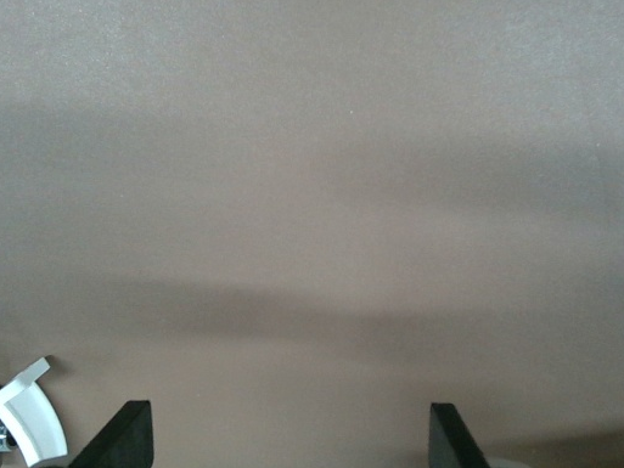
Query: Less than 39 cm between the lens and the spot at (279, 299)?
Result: yes
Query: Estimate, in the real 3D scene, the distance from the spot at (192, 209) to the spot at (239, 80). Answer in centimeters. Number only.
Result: 6.6
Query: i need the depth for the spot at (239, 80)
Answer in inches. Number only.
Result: 8.6
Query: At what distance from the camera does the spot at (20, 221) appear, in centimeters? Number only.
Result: 24.3
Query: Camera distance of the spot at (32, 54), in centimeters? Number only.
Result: 22.0
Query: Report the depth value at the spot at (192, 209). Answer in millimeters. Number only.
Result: 237
